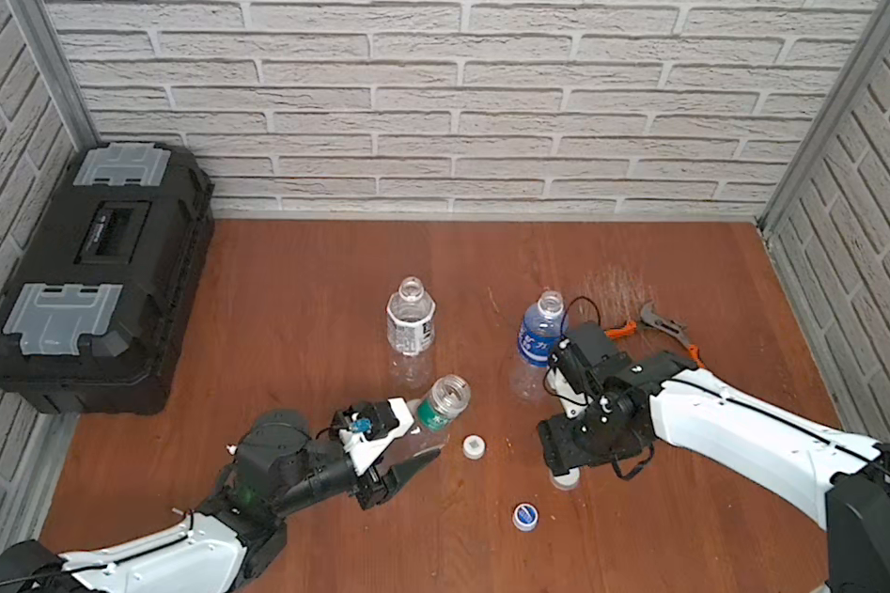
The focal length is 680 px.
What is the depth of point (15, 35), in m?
0.952
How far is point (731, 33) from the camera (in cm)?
99.4
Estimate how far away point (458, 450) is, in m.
0.954
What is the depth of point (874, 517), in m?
0.445
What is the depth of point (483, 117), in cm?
111.7
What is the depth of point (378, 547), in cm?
86.6
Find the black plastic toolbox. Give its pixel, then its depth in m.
(93, 314), 0.869 m
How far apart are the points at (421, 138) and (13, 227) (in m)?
0.626
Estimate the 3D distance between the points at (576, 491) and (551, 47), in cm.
64.0
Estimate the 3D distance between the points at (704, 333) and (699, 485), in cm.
26.1
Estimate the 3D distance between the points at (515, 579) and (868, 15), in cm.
91.6
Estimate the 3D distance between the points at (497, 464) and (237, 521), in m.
0.406
